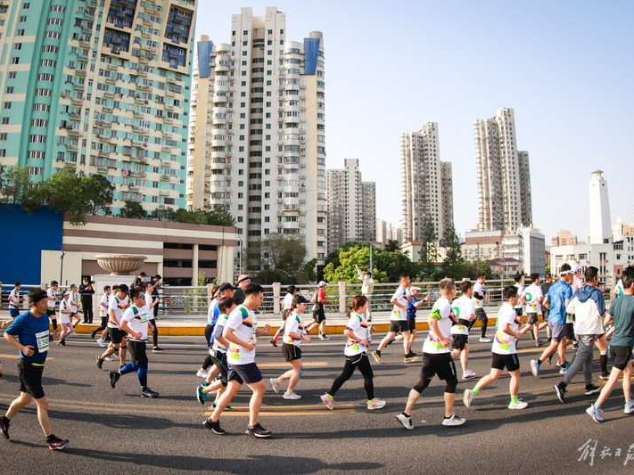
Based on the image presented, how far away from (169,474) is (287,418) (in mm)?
2135

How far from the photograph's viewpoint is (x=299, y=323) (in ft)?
25.8

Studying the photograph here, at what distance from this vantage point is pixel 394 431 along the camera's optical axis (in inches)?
236

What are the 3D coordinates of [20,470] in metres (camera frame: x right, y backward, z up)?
(-3.34, -4.88, -2.61)

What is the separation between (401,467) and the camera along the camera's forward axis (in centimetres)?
493

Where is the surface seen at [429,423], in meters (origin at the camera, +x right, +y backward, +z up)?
(1.61, -6.30, -2.67)

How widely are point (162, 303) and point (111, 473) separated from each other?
17429 mm

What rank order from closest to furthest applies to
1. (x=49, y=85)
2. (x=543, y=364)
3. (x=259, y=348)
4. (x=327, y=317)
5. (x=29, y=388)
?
(x=29, y=388) < (x=543, y=364) < (x=259, y=348) < (x=327, y=317) < (x=49, y=85)

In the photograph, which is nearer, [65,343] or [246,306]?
[246,306]

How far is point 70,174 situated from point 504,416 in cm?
5738

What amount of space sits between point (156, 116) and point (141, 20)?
16.7 meters

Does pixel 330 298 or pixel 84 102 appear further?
pixel 84 102

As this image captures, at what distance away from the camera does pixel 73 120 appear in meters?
68.2

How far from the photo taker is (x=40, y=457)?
5.23 metres

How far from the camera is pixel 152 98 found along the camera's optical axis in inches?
3027

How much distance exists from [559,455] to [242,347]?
406 cm

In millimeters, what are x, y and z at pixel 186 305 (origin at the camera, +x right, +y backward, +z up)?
(-6006, -20129, -3127)

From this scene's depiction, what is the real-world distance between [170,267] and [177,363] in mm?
56684

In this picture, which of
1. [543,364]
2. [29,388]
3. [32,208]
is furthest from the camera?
[32,208]

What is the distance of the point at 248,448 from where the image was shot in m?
5.47

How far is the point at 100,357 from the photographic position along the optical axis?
9.87m

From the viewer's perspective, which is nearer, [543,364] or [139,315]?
[139,315]

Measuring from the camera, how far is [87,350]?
42.4 ft
